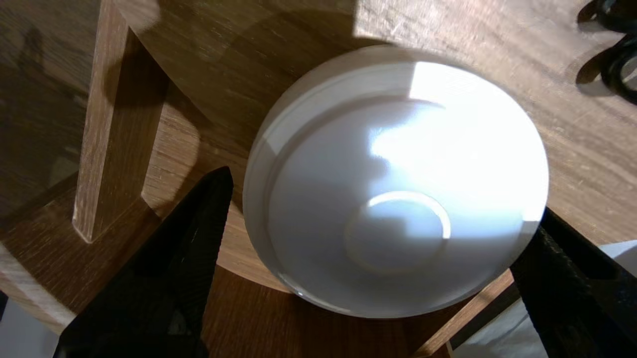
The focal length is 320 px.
distance from camera to the point at (139, 329) in cm? Number only.
Answer: 5.9
the depth at the point at (466, 182) in cm? Number only.
Answer: 6.8
how far apart the point at (343, 84) and the point at (529, 135)
Use cm. Number only.
Answer: 4.2
Based on this photo, what's the distance between the point at (466, 182) and the point at (47, 27) in cm? Number only.
Answer: 101.9
Give me the depth of the point at (467, 57). Use cm. Number only.
Answer: 11.5
Range to the point at (47, 27) in cm? Number only.
Answer: 75.1
Next, the distance between the point at (139, 329) and the point at (467, 57). Use cm. Number only.
Answer: 12.6
please estimate depth for the point at (343, 84)
Use cm. Number only.
Answer: 6.5
